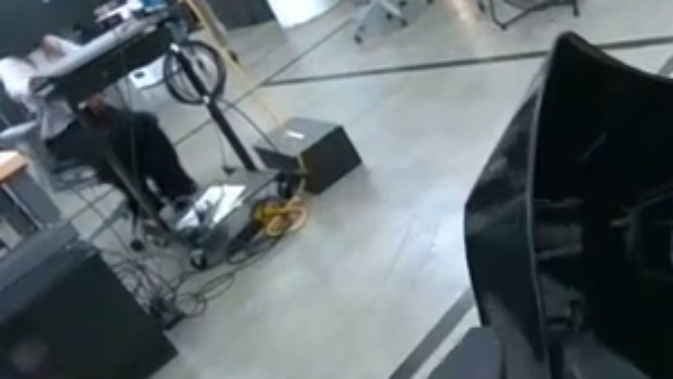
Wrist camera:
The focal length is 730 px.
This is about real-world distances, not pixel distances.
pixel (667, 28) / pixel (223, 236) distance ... 7 ft.
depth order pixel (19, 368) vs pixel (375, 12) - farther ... Pixel (375, 12).
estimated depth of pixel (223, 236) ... 11 ft.
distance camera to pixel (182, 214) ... 12 ft.
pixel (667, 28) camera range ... 10 ft.
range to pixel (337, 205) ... 11 ft.
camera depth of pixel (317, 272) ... 9 ft.
